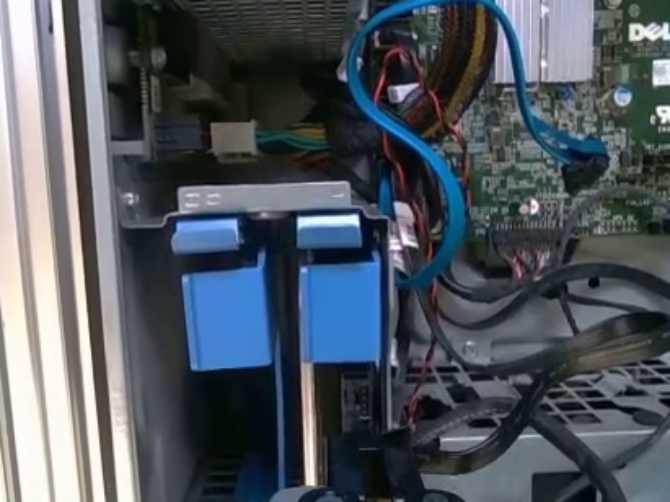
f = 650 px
the disk at x=308, y=424 distance from the spot at x=411, y=264 (mm) = 82
the spot at x=361, y=347 range from camera (mm) = 169
the disk at x=308, y=424 camera range (mm) = 177
farthest of the spot at x=286, y=261 and the spot at x=411, y=264 = spot at x=411, y=264
the spot at x=56, y=320/the spot at x=199, y=302 farther from lens = spot at x=56, y=320
range to the spot at x=225, y=289 (mm) = 167
the spot at x=142, y=106 → the spot at x=56, y=320 length (mm) = 184
the spot at x=142, y=106 z distance from camera (mm) = 173
